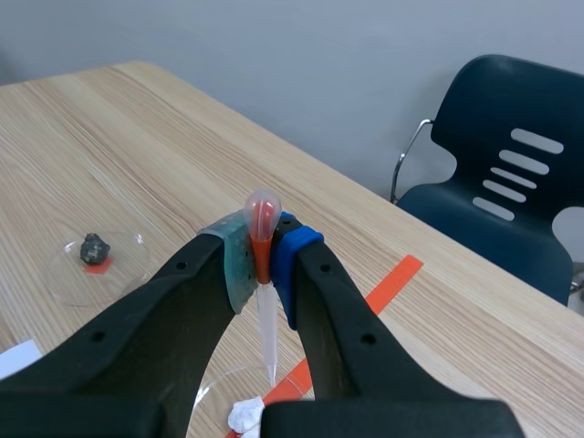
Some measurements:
Is the white mineral near 245,416 more distant from the camera than 13 cm?
A: No
B: Yes
-> B
Quick one: how much further out is pixel 484,100 than pixel 156,233?
A: 39.9 cm
B: 18.8 cm
C: 8.8 cm
-> A
How far from the camera would you say pixel 308,406 is?
A: 6.6 cm
B: 4.4 cm
-> B
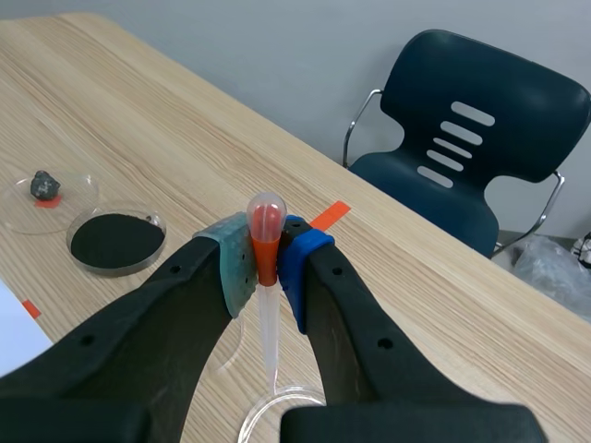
Is the dropper near 266,231 more distant from the camera than 6 cm?
A: No
B: Yes
-> B
Quick one: how much further out is pixel 502,132 than pixel 211,388?
A: 119.9 cm
B: 55.6 cm
-> B
How far from the camera would you say pixel 237,137 is?
A: 74.2 cm
B: 51.8 cm
-> B
